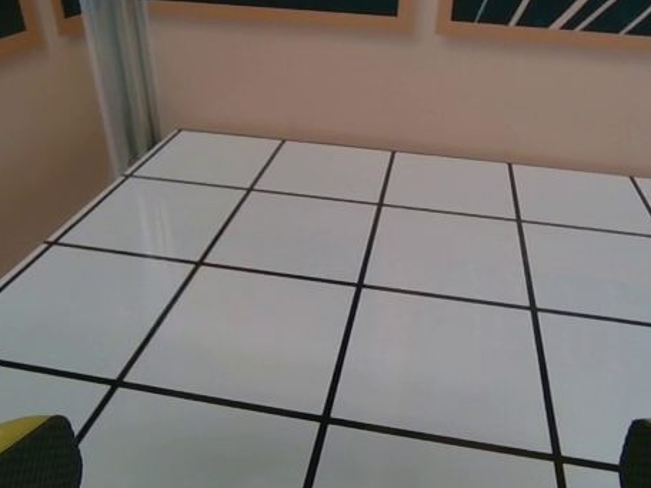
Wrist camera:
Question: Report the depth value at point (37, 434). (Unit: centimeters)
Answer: 8.6 centimeters

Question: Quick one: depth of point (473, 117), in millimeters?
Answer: 471 millimeters

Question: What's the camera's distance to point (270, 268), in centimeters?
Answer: 34.5 centimeters

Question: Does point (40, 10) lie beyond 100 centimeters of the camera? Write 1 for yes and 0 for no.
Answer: 0

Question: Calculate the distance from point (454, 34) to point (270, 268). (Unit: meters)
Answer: 0.243 meters

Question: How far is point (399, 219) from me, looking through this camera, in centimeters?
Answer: 39.6 centimeters

